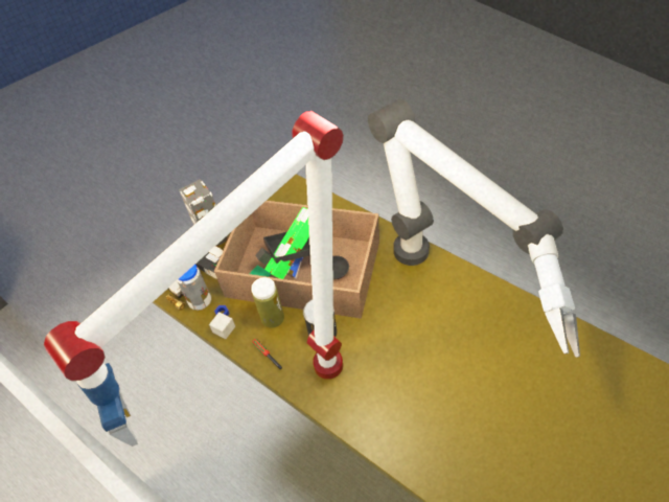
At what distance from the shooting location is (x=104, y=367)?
2.673 feet

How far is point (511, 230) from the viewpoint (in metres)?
2.707

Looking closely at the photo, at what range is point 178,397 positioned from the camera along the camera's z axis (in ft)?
7.608

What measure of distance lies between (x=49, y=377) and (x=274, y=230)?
138.4 centimetres

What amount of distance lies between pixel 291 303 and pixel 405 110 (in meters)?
0.573

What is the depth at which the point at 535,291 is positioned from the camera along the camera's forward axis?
249.1 centimetres

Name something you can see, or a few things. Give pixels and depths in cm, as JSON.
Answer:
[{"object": "box", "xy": [291, 244], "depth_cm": 150.2}, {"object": "jar", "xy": [268, 302], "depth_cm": 140.3}, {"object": "cube", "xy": [222, 325], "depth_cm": 146.7}]

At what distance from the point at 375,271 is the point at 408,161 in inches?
13.52

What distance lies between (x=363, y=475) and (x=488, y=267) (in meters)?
1.073

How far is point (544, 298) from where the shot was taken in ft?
4.087

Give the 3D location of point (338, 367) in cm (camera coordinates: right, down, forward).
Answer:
(0.9, 27.8, 137.7)

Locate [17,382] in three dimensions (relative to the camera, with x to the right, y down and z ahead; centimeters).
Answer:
(-51.3, 21.2, 93.2)

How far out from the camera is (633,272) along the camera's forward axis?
2509 millimetres

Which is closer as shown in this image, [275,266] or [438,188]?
[275,266]

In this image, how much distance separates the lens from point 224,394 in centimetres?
231.1

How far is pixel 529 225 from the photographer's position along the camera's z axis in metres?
1.295

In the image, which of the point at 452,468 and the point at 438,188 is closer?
the point at 452,468

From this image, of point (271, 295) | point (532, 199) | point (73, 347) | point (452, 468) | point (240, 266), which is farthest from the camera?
point (532, 199)
